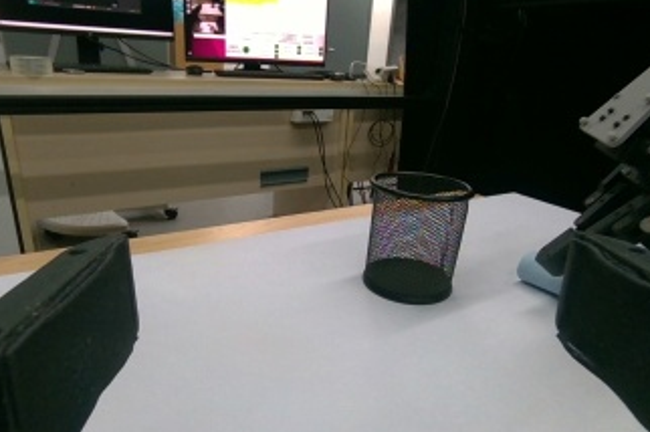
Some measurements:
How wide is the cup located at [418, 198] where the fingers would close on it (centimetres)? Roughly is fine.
That'd be about 8 cm.
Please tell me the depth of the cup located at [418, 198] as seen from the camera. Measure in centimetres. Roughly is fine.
Estimated at 35 cm.
